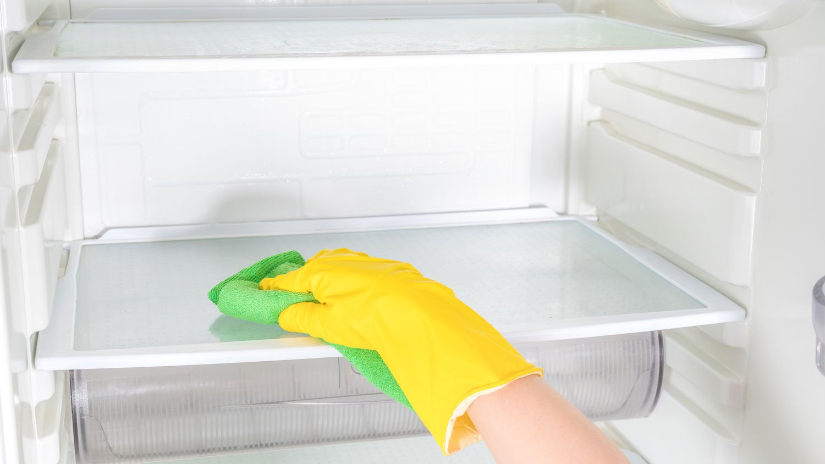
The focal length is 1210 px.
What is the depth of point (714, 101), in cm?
86.0
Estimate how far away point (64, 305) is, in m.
0.82
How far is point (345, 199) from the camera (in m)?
1.03
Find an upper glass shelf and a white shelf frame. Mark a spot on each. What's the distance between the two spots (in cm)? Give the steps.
Upper glass shelf: at (358, 39), depth ≈ 81.6 cm
White shelf frame: at (46, 44), depth ≈ 75.9 cm
Difference in the image plane ≈ 19.3 cm
Depth difference = 81.6 − 75.9 = 5.7 cm
Straight-line distance = √(difference in the image plane² + depth difference²) = √(19.3² + 5.7²) = 20.1 cm
